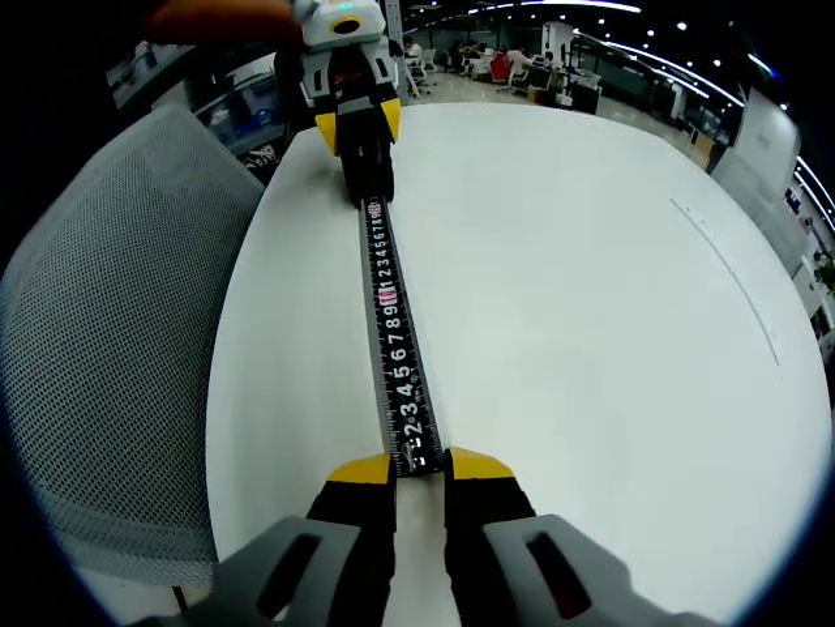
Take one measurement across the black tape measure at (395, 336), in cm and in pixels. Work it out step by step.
Physical size ≈ 2.6 cm
Opposite edges: (371, 342), (414, 332)
Size in pixels = √((414 - 371)² + (342 - 332)²) = 44 px
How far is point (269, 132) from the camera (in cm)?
74.9
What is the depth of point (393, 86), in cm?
20.4
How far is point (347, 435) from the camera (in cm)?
13.5
